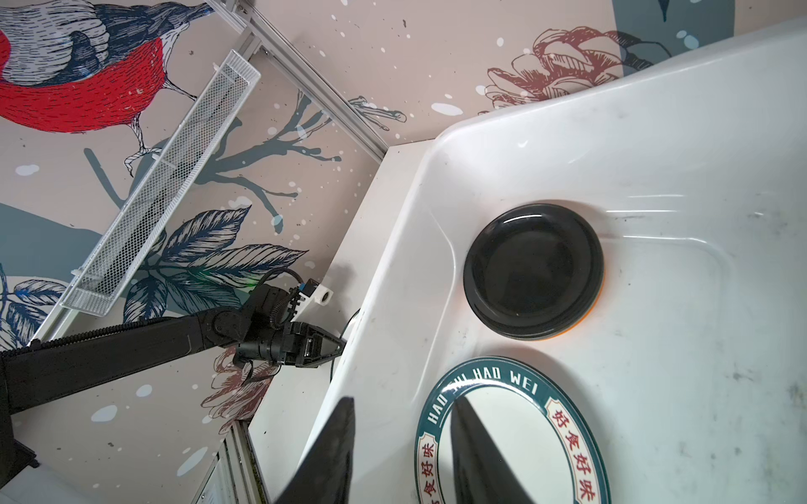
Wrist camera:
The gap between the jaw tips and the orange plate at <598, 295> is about 25.3 cm.
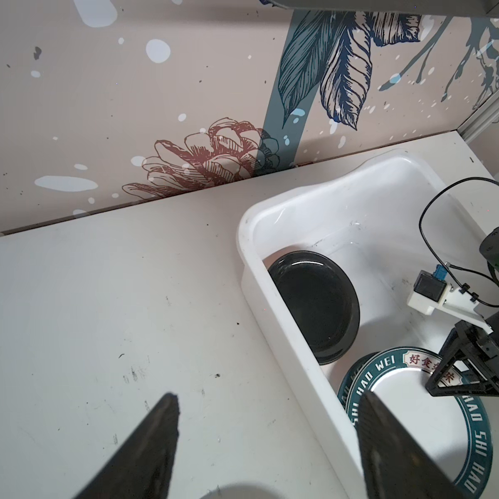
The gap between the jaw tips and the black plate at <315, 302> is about 32.4 cm.
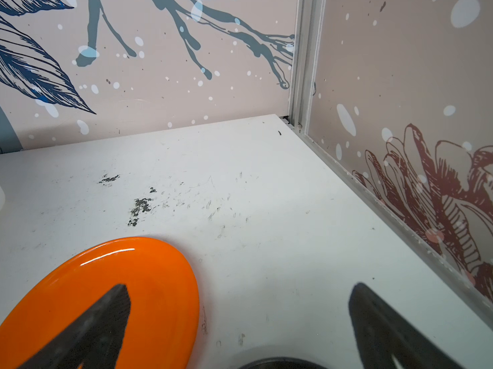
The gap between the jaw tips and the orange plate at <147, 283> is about 15.0 cm.
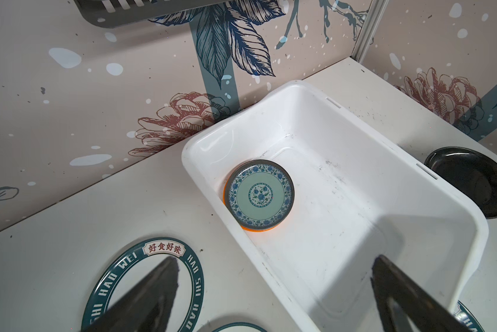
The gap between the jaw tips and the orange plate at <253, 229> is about 31.8 cm.
